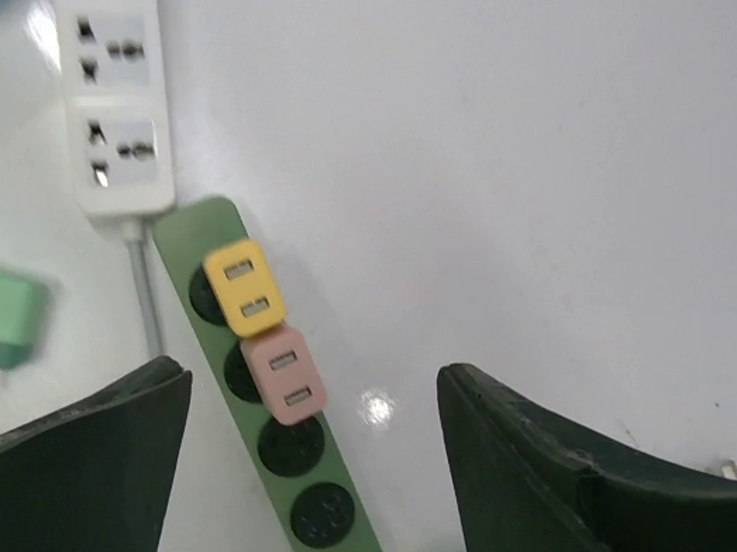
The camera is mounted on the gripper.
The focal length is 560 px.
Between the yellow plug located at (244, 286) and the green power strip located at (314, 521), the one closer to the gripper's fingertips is the yellow plug.
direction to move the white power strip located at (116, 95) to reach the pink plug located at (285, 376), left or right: right
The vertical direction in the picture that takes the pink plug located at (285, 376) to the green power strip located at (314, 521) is down.
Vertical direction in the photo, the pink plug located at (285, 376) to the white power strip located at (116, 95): up.
